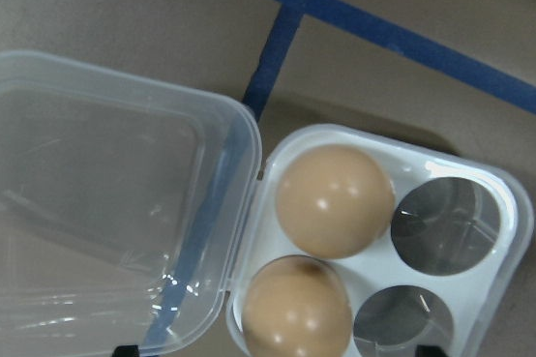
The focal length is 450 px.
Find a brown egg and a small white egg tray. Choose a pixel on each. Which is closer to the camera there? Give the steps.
Brown egg: at (297, 313), depth ≈ 15.5 cm
Small white egg tray: at (471, 293), depth ≈ 17.6 cm
Compare the depths: 15.5 < 17.6
Answer: brown egg
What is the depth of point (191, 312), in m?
0.217
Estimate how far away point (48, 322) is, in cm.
22.3
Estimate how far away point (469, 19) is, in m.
0.179
